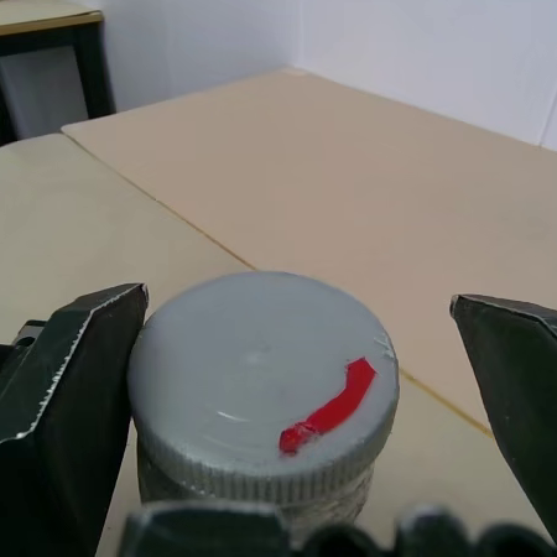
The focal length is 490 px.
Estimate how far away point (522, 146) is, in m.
0.584
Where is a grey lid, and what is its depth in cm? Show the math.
Position in the image: (248, 352)
Endpoints: (129, 388), (397, 388)
Size in the image = 397 - 129 = 268 px
Physical size ≈ 4.4 cm
Distance from the camera = focal length × physical size / size in the image = 490 × 4.4 / 268 = 8.0 cm
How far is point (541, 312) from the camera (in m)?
0.076
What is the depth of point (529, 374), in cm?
7.5
